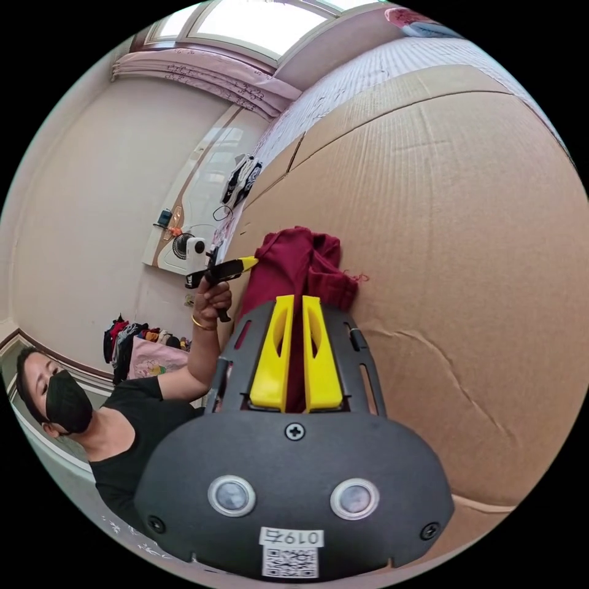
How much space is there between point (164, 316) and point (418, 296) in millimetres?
2351

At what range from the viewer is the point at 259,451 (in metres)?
0.039

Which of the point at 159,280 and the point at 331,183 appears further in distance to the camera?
the point at 159,280

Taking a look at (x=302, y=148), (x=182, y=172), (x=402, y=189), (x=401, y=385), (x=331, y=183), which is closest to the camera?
(x=401, y=385)

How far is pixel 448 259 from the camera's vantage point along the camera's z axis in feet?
0.446

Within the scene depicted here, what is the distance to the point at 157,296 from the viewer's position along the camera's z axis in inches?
65.42

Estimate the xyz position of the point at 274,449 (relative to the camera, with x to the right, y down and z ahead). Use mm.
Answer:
(-6, 45, 39)

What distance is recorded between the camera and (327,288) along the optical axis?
8.73 inches

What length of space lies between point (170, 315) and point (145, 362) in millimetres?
672

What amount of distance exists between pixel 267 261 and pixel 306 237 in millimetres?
128

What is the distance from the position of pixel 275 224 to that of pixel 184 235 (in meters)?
1.252

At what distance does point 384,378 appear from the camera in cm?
16.5

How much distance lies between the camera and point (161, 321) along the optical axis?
1.721 m

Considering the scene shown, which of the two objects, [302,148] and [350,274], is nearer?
[350,274]

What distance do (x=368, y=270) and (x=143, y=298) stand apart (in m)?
2.329

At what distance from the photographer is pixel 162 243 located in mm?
1505

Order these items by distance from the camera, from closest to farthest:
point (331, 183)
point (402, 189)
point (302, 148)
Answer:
point (402, 189) < point (331, 183) < point (302, 148)

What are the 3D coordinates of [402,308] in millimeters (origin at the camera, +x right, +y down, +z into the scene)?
(119, 11, 171)

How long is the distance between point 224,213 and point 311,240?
171.9cm

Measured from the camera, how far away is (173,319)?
1.803 metres

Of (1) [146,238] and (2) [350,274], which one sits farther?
(1) [146,238]

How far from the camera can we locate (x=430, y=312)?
144 mm

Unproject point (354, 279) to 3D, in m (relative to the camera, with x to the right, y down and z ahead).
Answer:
(0.084, -0.028, 0.235)
